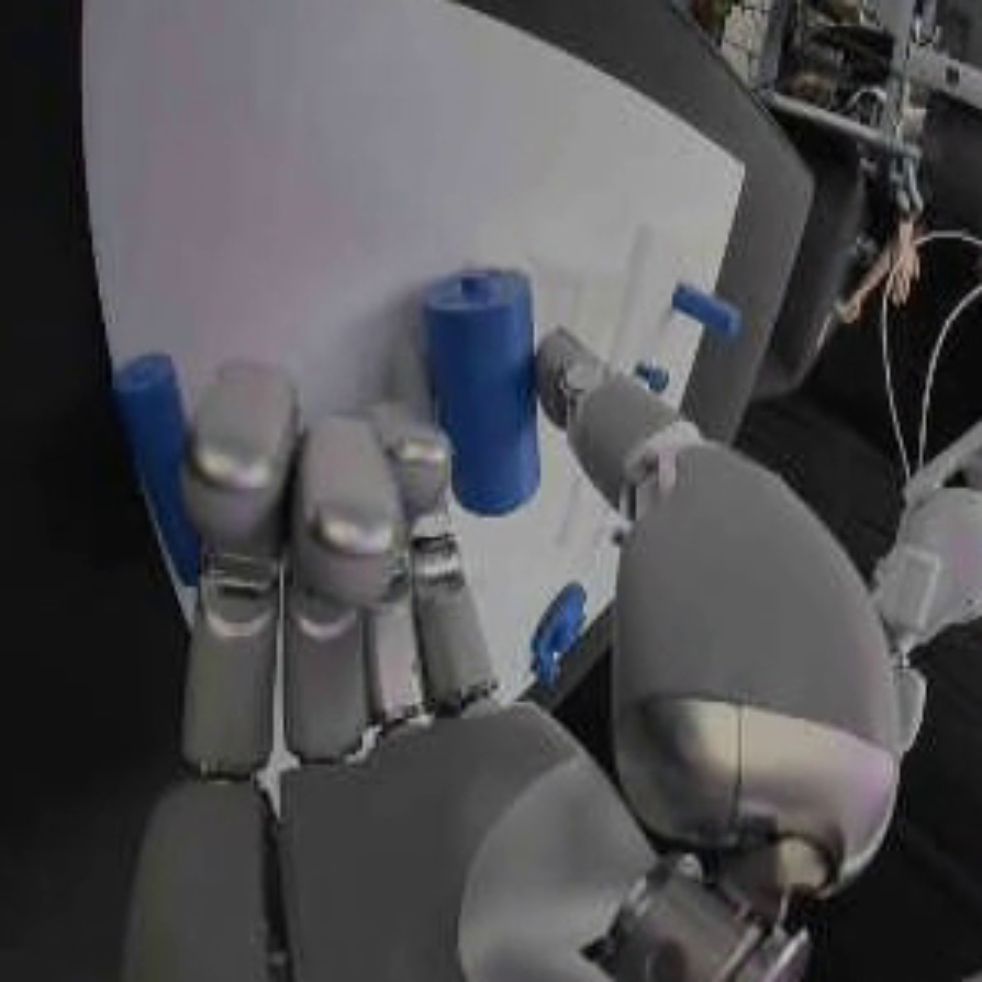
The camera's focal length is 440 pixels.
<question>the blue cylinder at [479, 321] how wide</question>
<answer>roughly 1.2 inches</answer>
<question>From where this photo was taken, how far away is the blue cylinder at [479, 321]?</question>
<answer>roughly 4.8 inches</answer>
